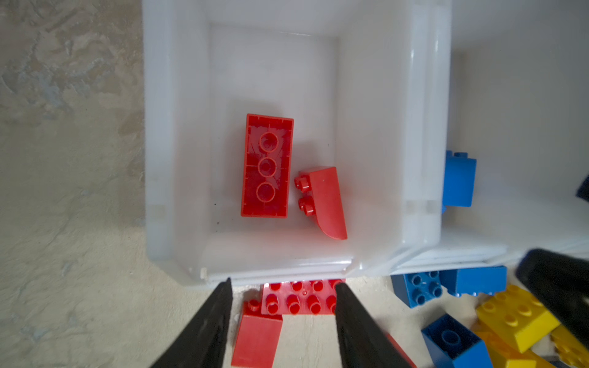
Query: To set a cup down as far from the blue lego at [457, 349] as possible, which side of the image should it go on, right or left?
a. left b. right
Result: a
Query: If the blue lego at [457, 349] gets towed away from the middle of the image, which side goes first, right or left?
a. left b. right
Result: b
